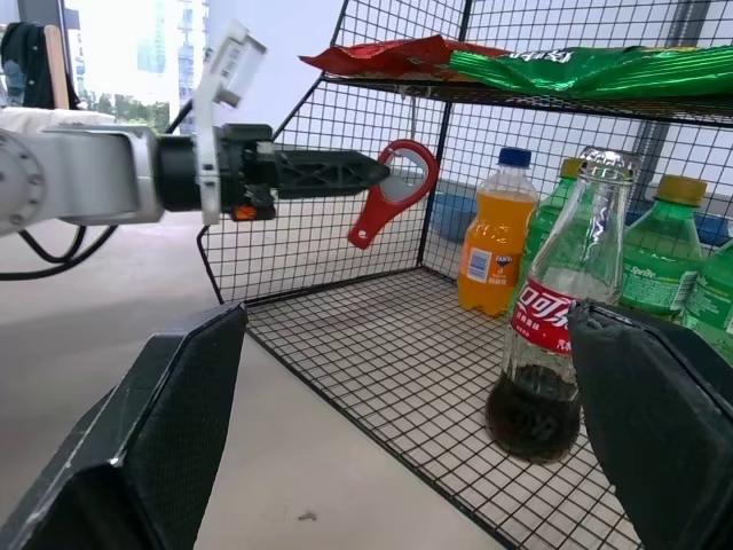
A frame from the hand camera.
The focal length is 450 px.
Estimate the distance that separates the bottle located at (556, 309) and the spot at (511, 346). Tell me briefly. Close to 4.0 centimeters.
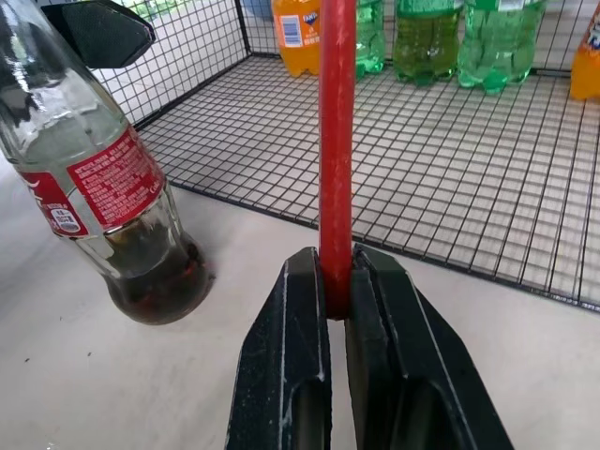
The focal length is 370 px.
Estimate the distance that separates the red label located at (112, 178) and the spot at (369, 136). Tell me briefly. Close to 22.9 centimeters.
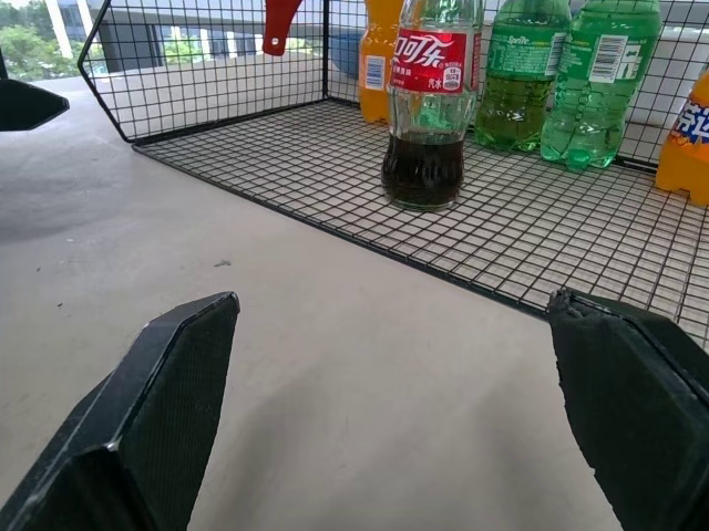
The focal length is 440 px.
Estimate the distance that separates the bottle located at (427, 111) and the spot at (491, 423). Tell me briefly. Close to 19.1 centimeters.
